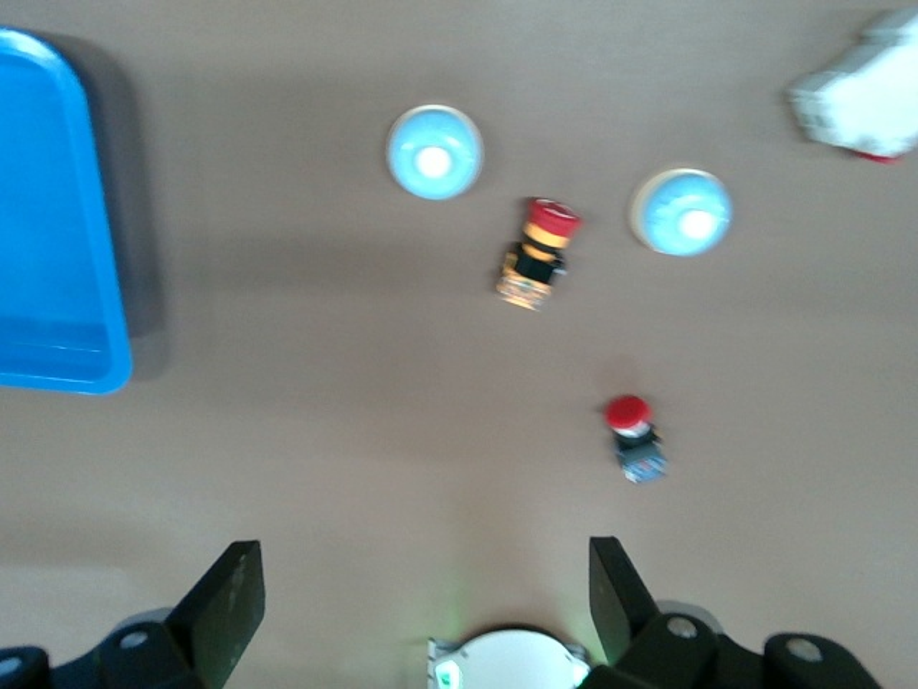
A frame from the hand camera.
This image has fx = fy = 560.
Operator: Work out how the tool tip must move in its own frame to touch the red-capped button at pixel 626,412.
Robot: Right: 15.6 cm, then down: 3.5 cm, then forward: 31.6 cm.
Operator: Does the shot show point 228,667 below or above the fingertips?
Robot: Below.
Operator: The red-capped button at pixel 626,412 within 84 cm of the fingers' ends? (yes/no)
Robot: Yes.
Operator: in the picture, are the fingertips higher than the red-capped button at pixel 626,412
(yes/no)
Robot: No.
